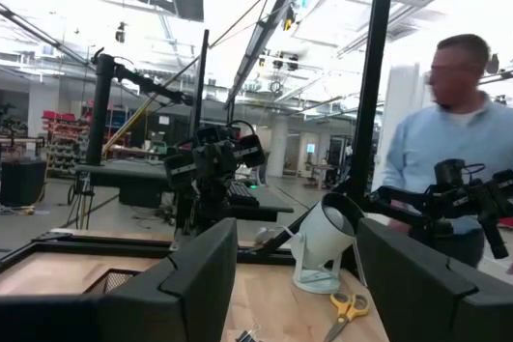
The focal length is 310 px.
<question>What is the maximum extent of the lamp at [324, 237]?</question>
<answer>21.8 cm.</answer>
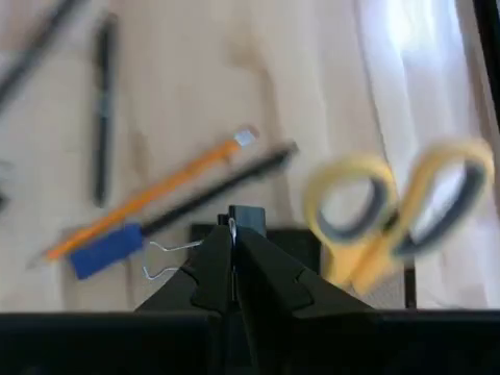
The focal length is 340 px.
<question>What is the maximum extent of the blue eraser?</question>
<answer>5.0 cm.</answer>
